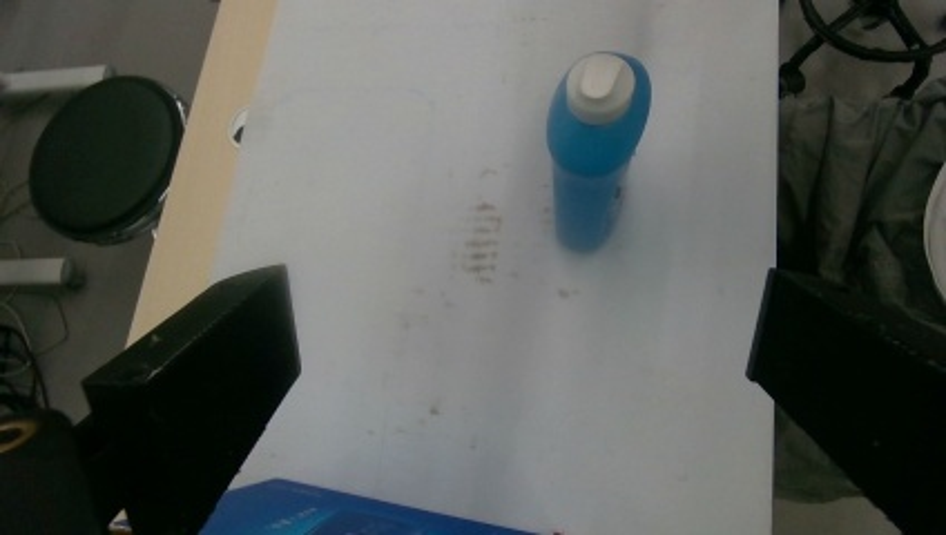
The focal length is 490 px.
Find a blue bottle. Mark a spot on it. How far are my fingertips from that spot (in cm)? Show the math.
Where the fingertips would meet: pixel (514, 300), depth ~ 11.4 cm
Blue bottle: pixel (599, 110), depth ~ 23.2 cm
Ahead = object depth - fingertip depth = 23.2 - 11.4 = 11.8 cm
Right of the fingertips ~ 5.1 cm
Down from the fingertips ~ -8.3 cm
Total distance = sqrt(ahead**2 + right**2 + down**2) = sqrt(11.8**2 + 5.1**2 + (-8.3)**2) = 15.3 cm
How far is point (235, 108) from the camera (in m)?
0.541
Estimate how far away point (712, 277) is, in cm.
38.7
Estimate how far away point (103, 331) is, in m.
1.330
